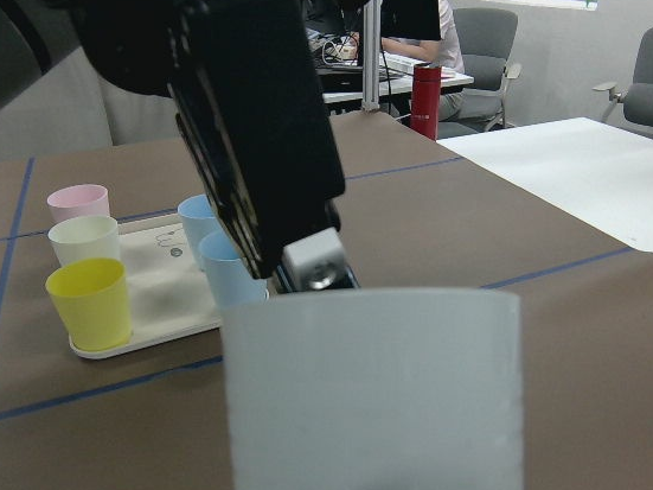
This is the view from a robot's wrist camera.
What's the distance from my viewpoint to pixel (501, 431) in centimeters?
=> Estimated at 13.1 cm.
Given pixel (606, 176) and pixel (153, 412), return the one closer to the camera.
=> Pixel (153, 412), I think.
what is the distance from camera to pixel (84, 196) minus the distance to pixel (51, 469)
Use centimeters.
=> 30.9 cm farther.
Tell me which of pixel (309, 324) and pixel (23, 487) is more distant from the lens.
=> Pixel (23, 487) is further.
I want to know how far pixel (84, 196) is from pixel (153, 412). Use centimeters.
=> I get 38.0 cm.
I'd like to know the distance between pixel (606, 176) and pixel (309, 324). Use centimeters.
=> Straight line: 129.2 cm.
